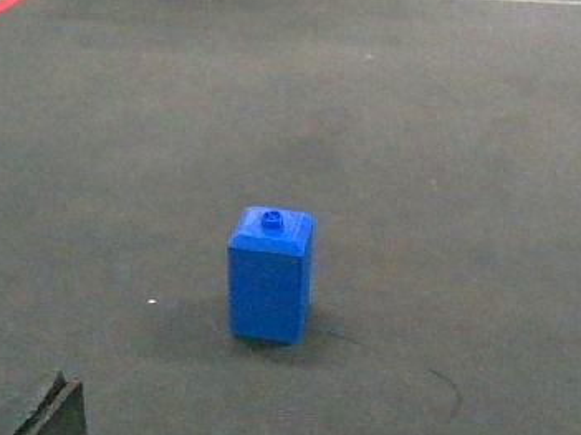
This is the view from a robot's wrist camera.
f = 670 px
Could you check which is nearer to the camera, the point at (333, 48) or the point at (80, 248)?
In the comparison between the point at (333, 48) and the point at (80, 248), the closer to the camera is the point at (80, 248).

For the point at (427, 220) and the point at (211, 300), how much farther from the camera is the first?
The point at (427, 220) is more remote from the camera than the point at (211, 300) by 10.5cm.

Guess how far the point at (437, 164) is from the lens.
The point at (437, 164) is at a depth of 66.1cm.

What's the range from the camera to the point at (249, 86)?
The camera sees the point at (249, 86) at a depth of 84.5cm.

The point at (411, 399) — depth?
The scene depth at the point at (411, 399) is 37.8cm.

